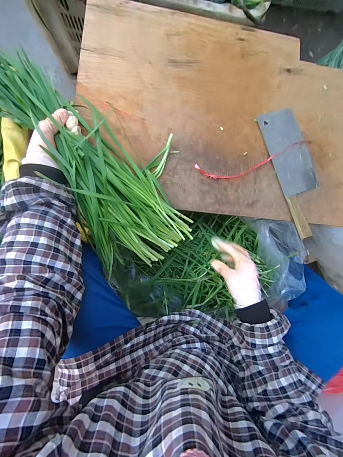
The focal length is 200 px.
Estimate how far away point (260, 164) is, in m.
0.446
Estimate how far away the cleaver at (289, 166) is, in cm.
46.2
